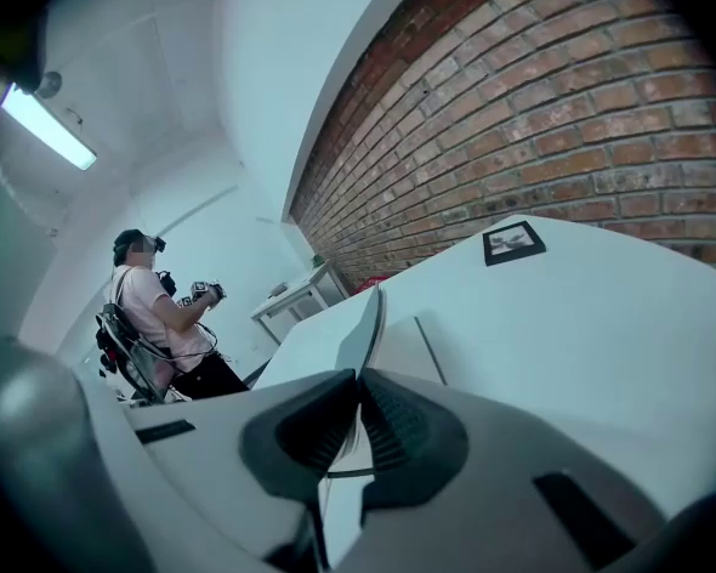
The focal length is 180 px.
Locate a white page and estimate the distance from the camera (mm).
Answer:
(407, 350), 246 mm

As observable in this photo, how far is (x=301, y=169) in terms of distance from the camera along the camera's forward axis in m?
1.06

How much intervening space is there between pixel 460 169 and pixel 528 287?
44.8 cm

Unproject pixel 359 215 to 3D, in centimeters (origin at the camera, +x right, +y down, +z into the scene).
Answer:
(1.0, -41.5, 102.2)

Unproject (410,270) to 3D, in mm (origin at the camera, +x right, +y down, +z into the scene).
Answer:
(146, -45, 491)

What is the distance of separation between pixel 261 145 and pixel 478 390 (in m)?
1.78

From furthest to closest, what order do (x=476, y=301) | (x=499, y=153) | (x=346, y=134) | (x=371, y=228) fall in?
(x=371, y=228) > (x=346, y=134) > (x=499, y=153) > (x=476, y=301)

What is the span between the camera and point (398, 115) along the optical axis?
0.47 m

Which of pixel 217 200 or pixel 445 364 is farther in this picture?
pixel 217 200

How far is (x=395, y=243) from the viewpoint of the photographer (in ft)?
3.05

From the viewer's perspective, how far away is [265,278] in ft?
6.79

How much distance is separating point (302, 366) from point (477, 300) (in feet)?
1.16

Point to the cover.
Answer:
(371, 319)

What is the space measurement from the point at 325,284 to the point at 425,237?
1.62 m

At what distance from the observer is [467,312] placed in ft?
0.80

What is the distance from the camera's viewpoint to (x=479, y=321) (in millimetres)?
216

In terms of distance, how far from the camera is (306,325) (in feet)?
1.84

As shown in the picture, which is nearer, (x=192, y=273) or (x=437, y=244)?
(x=437, y=244)

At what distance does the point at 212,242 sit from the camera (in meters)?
1.79
